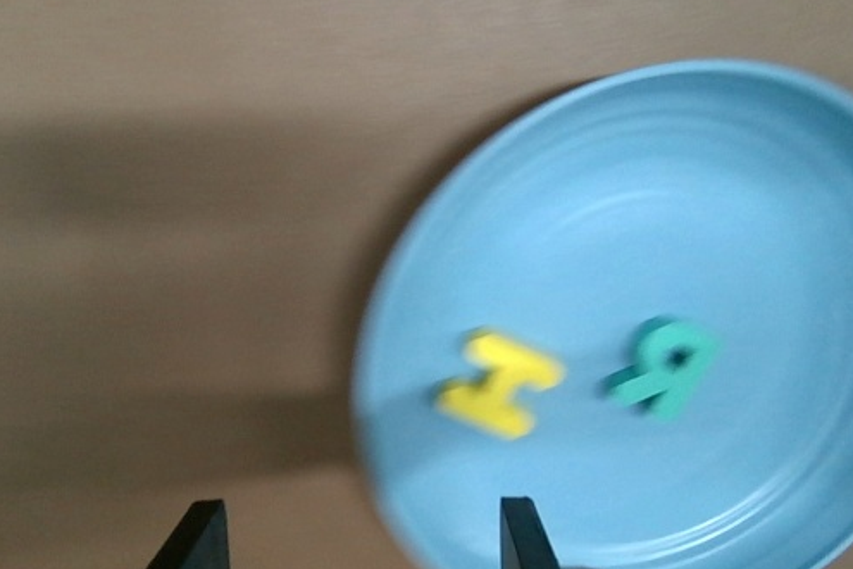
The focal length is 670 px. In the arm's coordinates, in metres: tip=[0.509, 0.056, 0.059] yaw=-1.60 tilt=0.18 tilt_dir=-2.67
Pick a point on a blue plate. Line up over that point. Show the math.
Blue plate: pixel (731, 197)
Going straight down, the gripper lands at: (357, 437)
Offset right in the image ≈ 0.123 m
Offset up in the image ≈ 0.069 m
Image right, in the arm's axes = (cos(yaw), sin(yaw)) = (cos(-1.60), sin(-1.60)) = (-0.029, -1.000)
Image up, in the arm's axes = (-sin(yaw), cos(yaw)) = (1.000, -0.029)
Move = offset right × image right + offset up × image up = 0.123 × (-0.029, -1.000) + 0.069 × (1.000, -0.029) = (0.065, -0.125) m
New position = tip + move = (0.509, 0.056) + (0.065, -0.125) = (0.574, -0.069) m
Length of the move = √(0.065² + (-0.125)²) = 0.141 m
Lined up before the move (within 0.02 m)? 0.141 ≥ 0.02, so no
